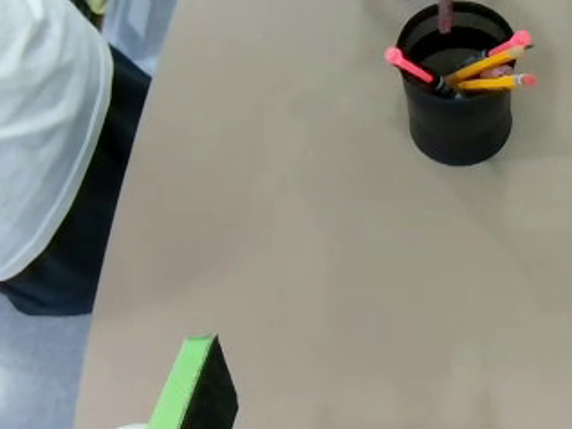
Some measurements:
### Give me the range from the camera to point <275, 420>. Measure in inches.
~18.1 in

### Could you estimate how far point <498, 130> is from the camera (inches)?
~18.1 in

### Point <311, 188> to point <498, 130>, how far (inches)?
~6.0 in

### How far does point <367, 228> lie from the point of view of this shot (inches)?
~19.5 in

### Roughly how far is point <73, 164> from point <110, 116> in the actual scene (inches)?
~4.5 in

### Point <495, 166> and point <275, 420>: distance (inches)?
~10.0 in

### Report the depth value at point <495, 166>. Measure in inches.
~19.0 in

